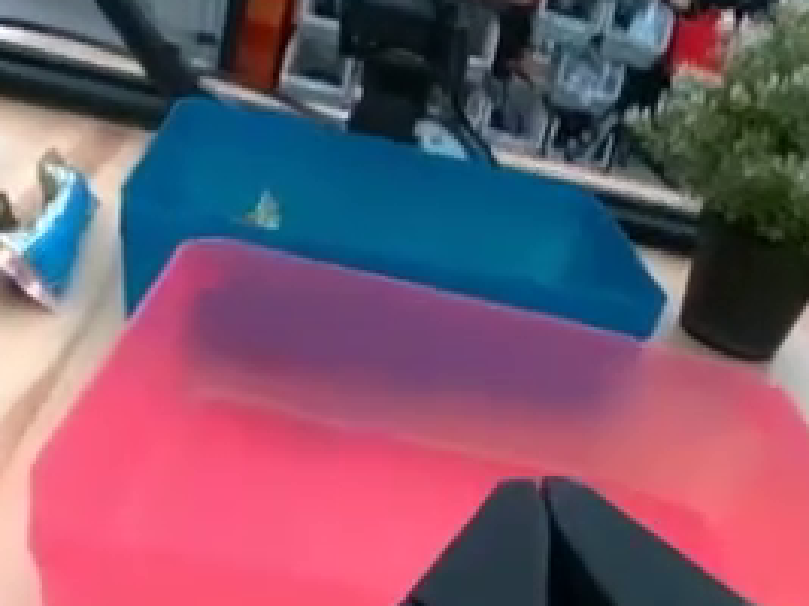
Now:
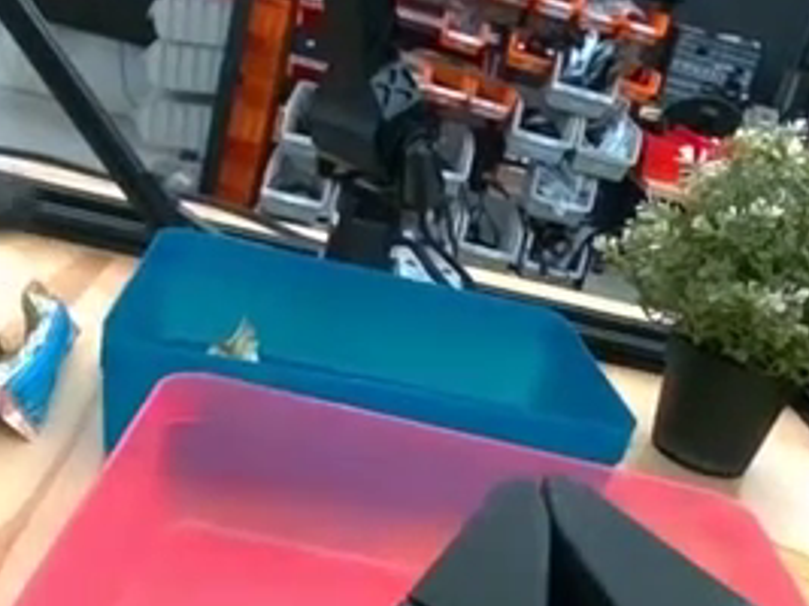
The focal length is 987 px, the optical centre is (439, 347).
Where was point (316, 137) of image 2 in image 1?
[340, 16]
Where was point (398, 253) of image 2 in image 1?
[423, 128]
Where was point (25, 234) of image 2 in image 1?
[41, 107]
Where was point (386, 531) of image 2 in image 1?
[412, 405]
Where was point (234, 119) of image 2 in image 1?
[252, 1]
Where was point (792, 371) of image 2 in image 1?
out of view
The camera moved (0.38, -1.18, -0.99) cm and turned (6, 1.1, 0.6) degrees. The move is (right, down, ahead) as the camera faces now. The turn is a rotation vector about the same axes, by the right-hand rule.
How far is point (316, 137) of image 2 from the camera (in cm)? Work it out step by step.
Same point in image 1: (340, 16)
Lens distortion: small
With the camera's turn undone = (340, 16) rotated by (-6, -1.1, -0.6) degrees = (321, 128)
Parallax in y = 128 - 137 = -9 px, too small to triangulate
Depth ≈ 69.9 cm
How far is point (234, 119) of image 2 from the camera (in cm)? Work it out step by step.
Same point in image 1: (252, 1)
Lens distortion: small
With the camera's turn undone = (252, 1) rotated by (-6, -1.1, -0.6) degrees = (235, 114)
Parallax in y = 114 - 119 = -5 px, too small to triangulate
Depth ≈ 264.3 cm
